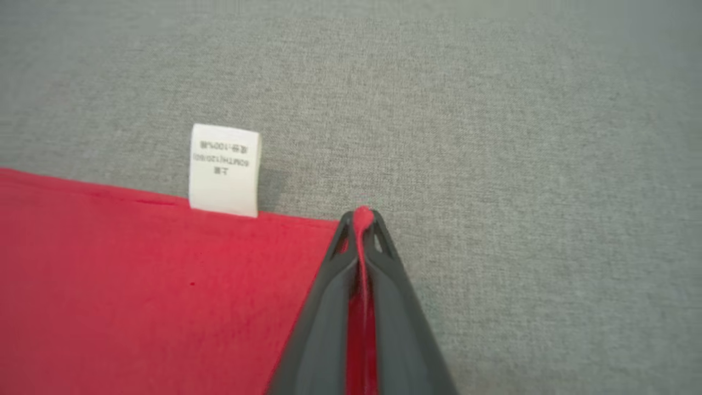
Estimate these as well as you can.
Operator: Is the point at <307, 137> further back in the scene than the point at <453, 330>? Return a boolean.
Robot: True
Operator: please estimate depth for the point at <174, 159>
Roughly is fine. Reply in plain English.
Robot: Estimated at 5in.
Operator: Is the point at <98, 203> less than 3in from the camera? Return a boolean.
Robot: False
